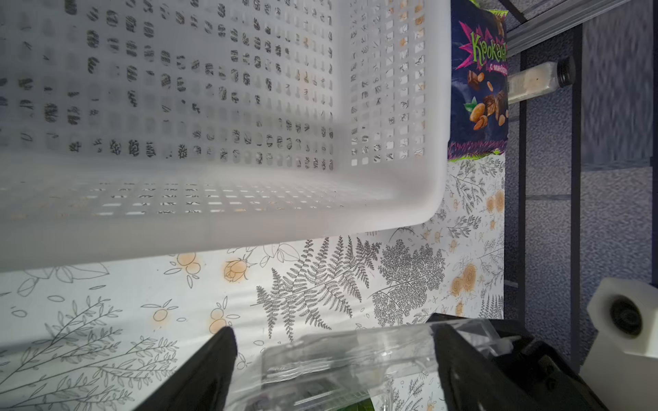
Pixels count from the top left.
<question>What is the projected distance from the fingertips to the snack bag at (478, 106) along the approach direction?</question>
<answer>299 millimetres from the fingertips.</answer>
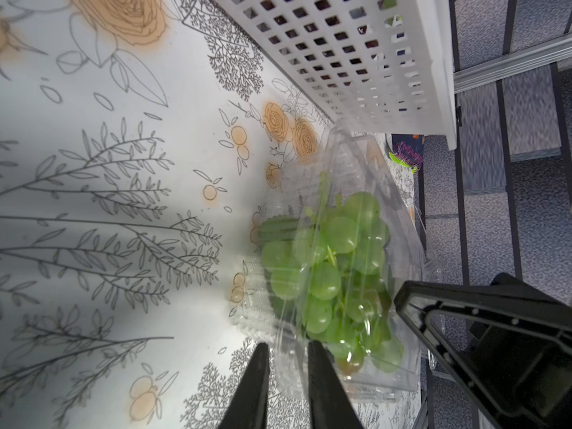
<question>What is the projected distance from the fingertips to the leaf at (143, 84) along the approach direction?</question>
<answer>61 millimetres from the fingertips.</answer>
